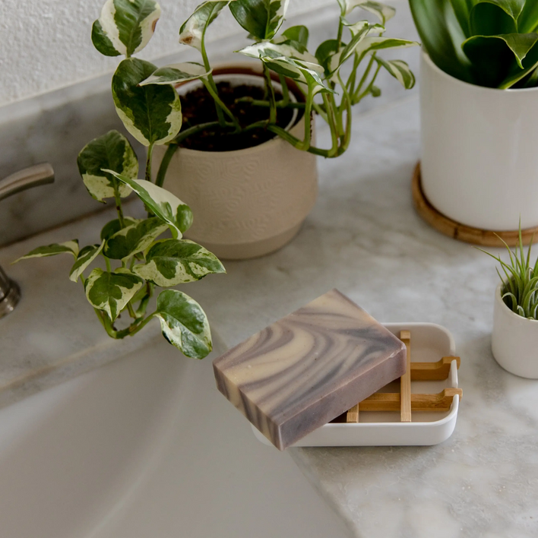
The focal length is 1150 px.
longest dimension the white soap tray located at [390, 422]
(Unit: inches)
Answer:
My estimate is 5.3 in.
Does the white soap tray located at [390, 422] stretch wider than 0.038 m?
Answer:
yes
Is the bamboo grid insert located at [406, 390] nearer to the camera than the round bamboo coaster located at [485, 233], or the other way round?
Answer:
The nearer one is the bamboo grid insert.
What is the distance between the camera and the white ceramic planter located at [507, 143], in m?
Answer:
It's 0.793 m away.
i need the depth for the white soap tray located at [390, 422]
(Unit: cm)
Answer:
Roughly 72.5 cm.
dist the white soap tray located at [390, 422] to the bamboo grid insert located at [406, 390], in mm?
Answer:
About 25 mm, straight-line.
